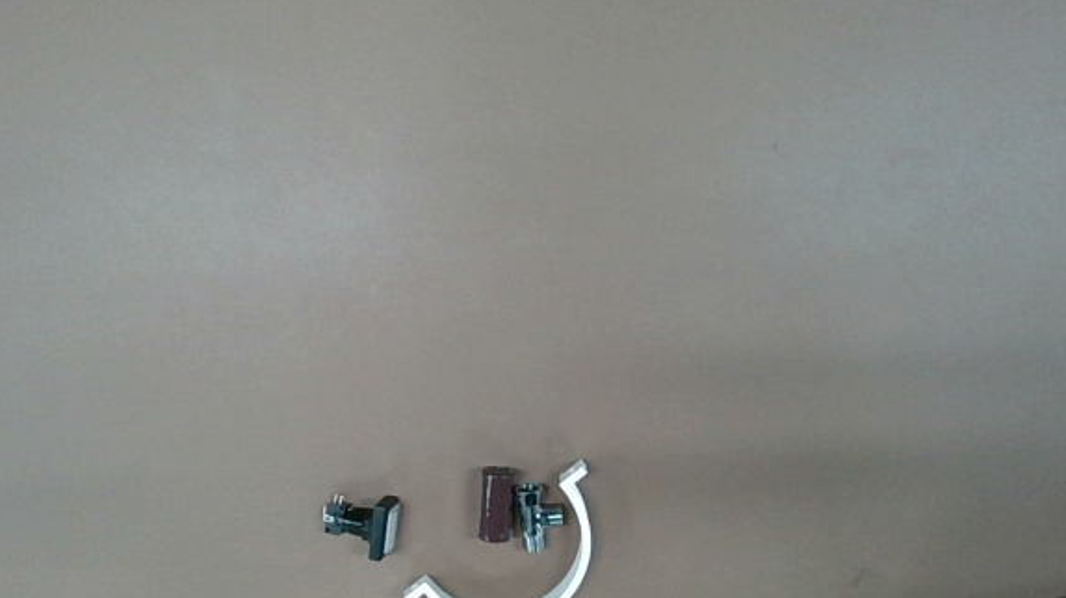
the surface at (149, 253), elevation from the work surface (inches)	0
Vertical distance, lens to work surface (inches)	24
